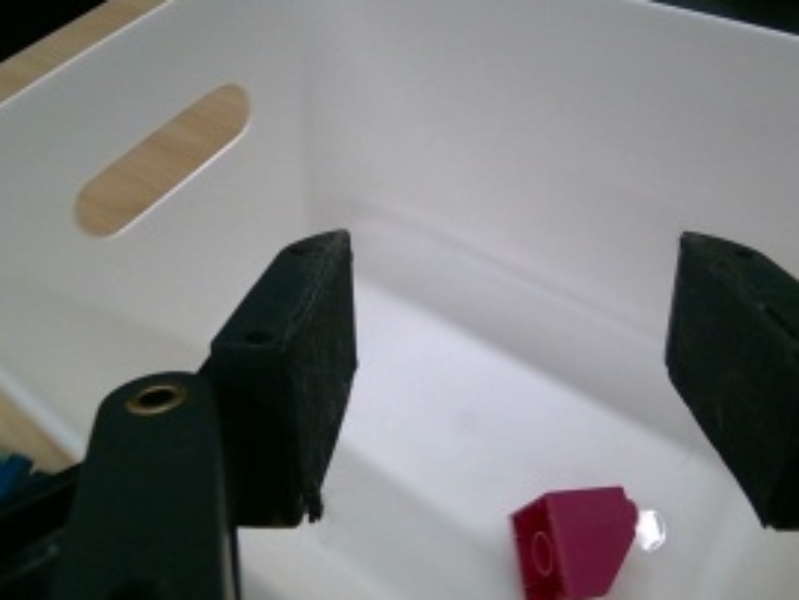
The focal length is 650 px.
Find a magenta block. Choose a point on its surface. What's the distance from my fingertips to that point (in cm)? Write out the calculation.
Where the fingertips would meet: at (509, 298), depth ≈ 11.2 cm
Magenta block: at (574, 542), depth ≈ 21.8 cm
Forward = object depth − fingertip depth = 21.8 − 11.2 = 10.6 cm
Right of the fingertips ≈ 3.0 cm
Down from the fingertips ≈ 8.9 cm
Distance = √(forward² + right² + down²) = √(10.6² + 3.0² + 8.9²) = 14.2 cm
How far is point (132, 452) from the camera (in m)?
0.059
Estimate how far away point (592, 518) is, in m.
0.224
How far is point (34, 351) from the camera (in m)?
0.191
